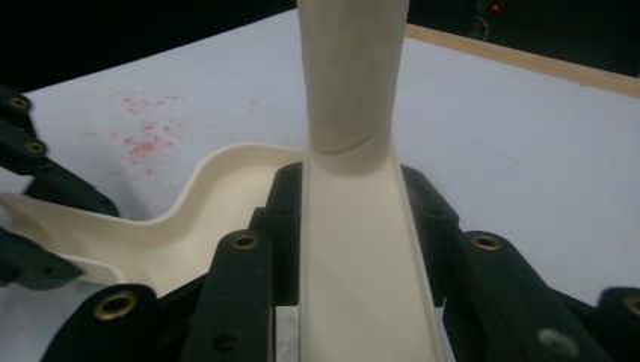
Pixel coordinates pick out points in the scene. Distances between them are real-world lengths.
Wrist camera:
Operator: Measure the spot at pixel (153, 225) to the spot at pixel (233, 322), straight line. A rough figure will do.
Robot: 129 millimetres.
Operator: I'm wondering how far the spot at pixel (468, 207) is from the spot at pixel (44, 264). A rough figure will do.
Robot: 212 millimetres.
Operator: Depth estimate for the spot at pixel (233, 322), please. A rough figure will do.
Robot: 51 millimetres.
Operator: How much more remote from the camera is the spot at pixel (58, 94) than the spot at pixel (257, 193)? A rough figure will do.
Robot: 134 millimetres.
